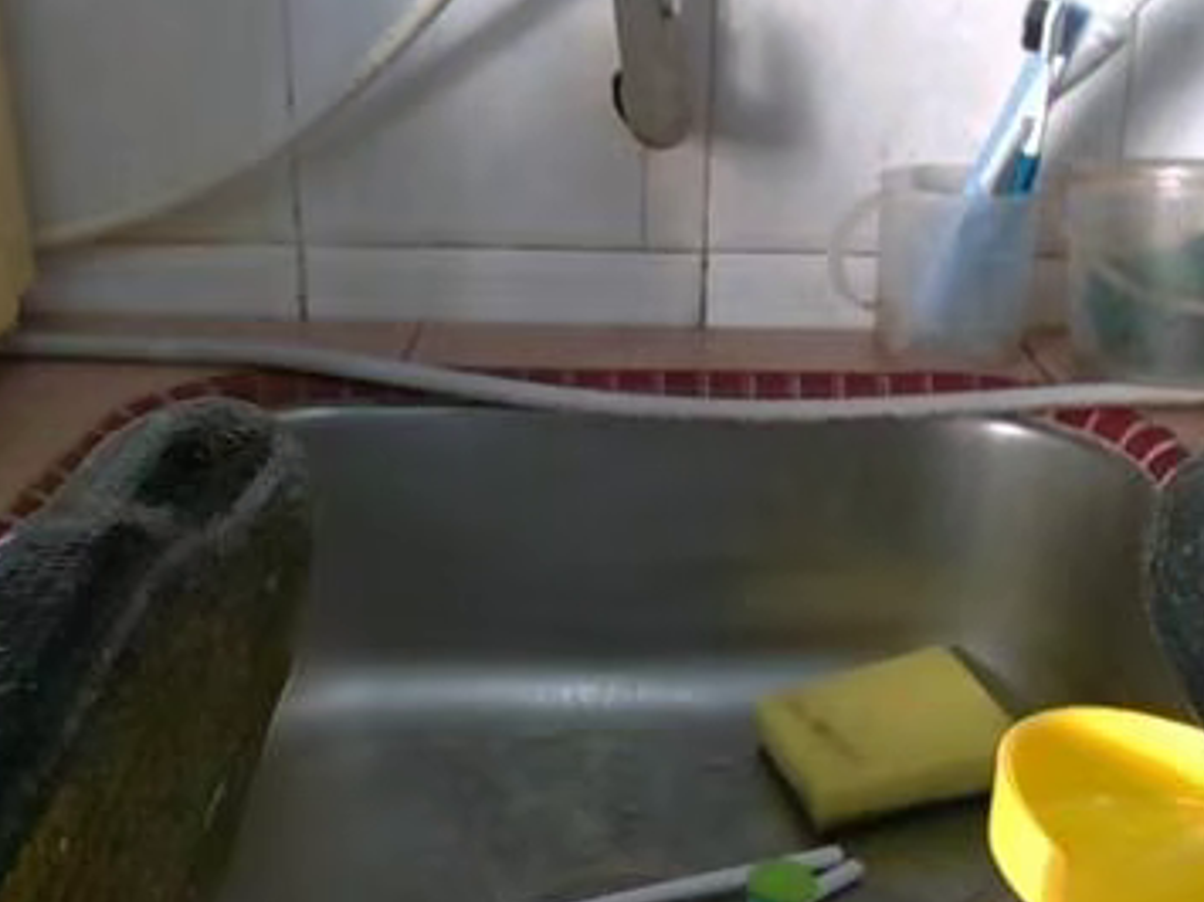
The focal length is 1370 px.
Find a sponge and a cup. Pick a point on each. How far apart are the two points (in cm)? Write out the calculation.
Sponge: at (893, 734), depth ≈ 56.4 cm
Cup: at (954, 256), depth ≈ 58.5 cm
Gap across the image ≈ 20.2 cm
Depth gap = 58.5 − 56.4 = 2.1 cm
Distance = √(gap across the image² + depth gap²) = √(20.2² + 2.1²) = 20.3 cm
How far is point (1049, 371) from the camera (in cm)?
59.1
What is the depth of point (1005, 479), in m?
0.58
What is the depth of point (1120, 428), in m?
0.55
